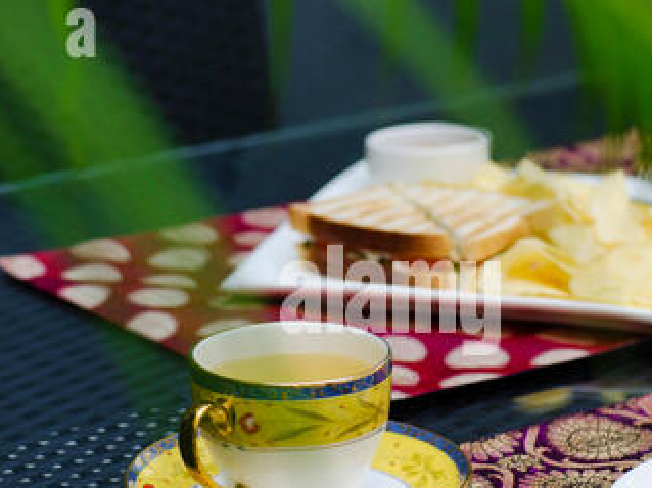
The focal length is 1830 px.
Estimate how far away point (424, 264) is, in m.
1.05
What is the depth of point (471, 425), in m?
0.87
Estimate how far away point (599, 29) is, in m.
0.42
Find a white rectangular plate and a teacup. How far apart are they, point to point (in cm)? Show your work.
White rectangular plate: pixel (528, 309), depth ≈ 100.3 cm
Teacup: pixel (287, 417), depth ≈ 73.5 cm
Offset in the image plane ≈ 12.5 cm
Depth offset = 100.3 − 73.5 = 26.8 cm
Total distance = √(offset in the image plane² + depth offset²) = √(12.5² + 26.8²) = 29.6 cm
